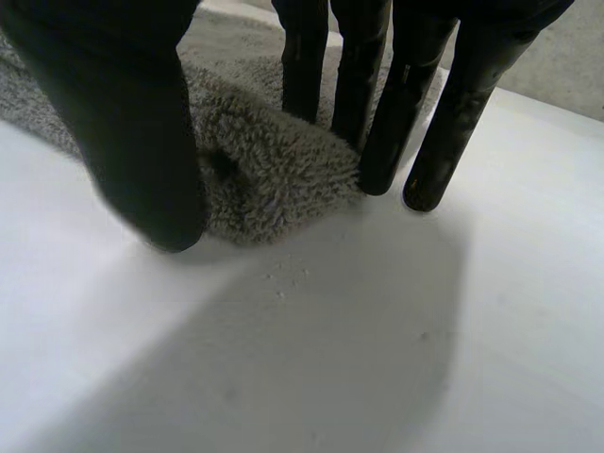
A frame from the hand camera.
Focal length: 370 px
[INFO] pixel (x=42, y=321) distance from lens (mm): 93
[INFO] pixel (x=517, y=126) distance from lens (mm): 351
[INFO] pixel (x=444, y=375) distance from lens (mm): 103
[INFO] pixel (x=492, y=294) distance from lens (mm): 132
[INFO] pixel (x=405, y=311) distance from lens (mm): 117
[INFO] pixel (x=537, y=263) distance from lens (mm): 155
